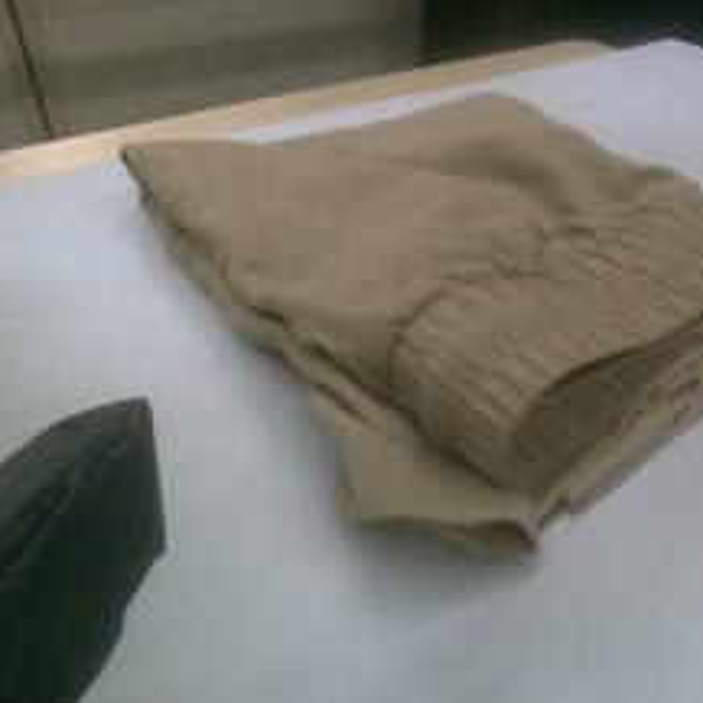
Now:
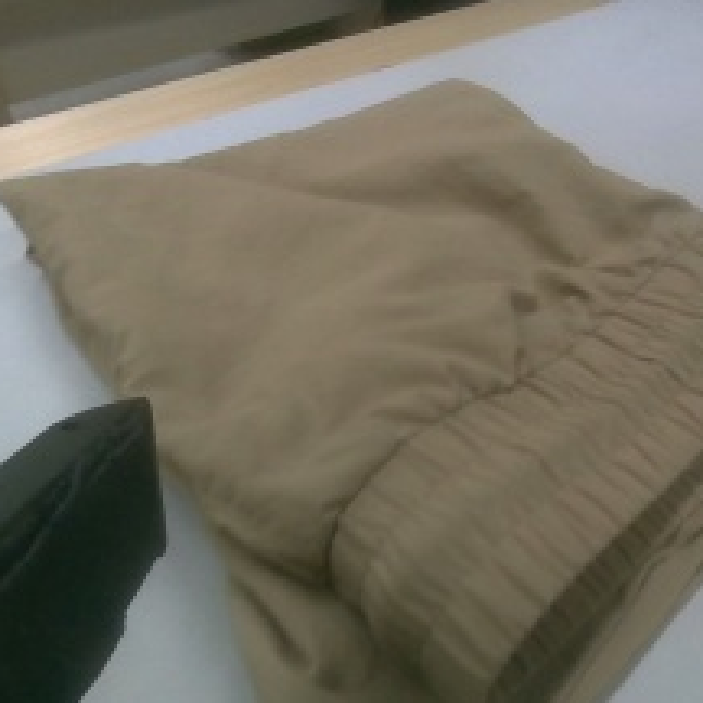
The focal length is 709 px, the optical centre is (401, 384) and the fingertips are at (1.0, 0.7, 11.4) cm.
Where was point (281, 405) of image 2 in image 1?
[354, 274]
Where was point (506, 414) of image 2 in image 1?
[525, 287]
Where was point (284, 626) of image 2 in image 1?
[354, 409]
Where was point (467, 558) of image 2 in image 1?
[494, 350]
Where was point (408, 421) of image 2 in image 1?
[451, 280]
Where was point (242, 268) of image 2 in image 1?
[316, 208]
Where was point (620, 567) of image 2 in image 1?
[612, 403]
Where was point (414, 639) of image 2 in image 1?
[454, 408]
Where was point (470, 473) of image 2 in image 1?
[498, 309]
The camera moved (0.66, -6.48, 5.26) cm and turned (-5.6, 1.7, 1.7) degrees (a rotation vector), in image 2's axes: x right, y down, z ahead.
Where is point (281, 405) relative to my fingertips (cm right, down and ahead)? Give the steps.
Same point in image 1: (354, 274)
Lens distortion: small
With the camera's turn undone = (354, 274) rotated by (5.6, -1.7, -1.7) degrees = (327, 203)
Shift in y = 203 - 405 = -202 px
Pixels from centre = 203 - 384 = -181 px
Depth = (focal length * move down - pixels from centre * move ahead) / shift = (709 * (-6.48) - (-181) * 5.26) / (-202) = (-4594.32 - (-952.06)) / (-202) = -3642.26 / (-202) = 18.0 cm
Right of the camera = (x - centre x) * depth / focal length = (281 - 401) * 18.0 / 709 = -3.0 cm
Down from the camera = (y - centre y) * depth / focal length = (405 - 384) * 18.0 / 709 = 0.5 cm
From the fingertips = (right, down, depth) - fingertips = (-3.0, 0.5, 18.0) - (1.0, 0.7, 11.4) = (-4.0, -0.2, 6.6) cm
Would the fingertips close on that exact spot? no
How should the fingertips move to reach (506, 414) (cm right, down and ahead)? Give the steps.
Same point in image 1: (525, 287)
Lens distortion: small
With the camera's turn undone = (525, 287) rotated by (5.6, -1.7, -1.7) degrees = (502, 212)
Shift in y = 212 - 414 = -202 px
Pixels from centre = 212 - 384 = -172 px
Depth = (focal length * move down - pixels from centre * move ahead) / shift = (709 * (-6.48) - (-172) * 5.26) / (-202) = (-4594.32 - (-904.72)) / (-202) = -3689.6 / (-202) = 18.3 cm
Right of the camera = (x - centre x) * depth / focal length = (506 - 401) * 18.3 / 709 = 2.7 cm
Down from the camera = (y - centre y) * depth / focal length = (414 - 384) * 18.3 / 709 = 0.8 cm
From the fingertips = (right, down, depth) - fingertips = (2.7, 0.8, 18.3) - (1.0, 0.7, 11.4) = (1.7, 0.1, 6.9) cm
Would the fingertips close on that exact spot? no
